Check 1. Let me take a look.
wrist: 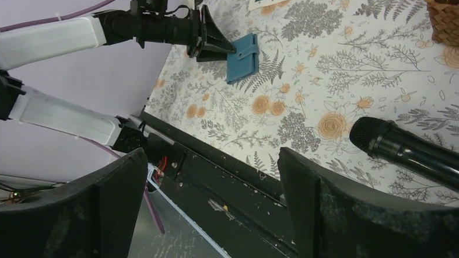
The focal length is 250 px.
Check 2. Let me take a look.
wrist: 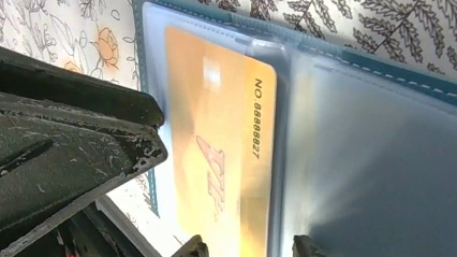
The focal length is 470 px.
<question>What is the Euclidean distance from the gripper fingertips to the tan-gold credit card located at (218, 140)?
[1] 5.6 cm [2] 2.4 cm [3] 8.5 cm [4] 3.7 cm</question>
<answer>[4]</answer>
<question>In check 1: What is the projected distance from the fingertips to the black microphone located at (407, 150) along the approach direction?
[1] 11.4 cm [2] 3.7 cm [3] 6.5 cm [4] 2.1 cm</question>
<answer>[3]</answer>
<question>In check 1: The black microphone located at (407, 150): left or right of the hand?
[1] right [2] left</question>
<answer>[1]</answer>
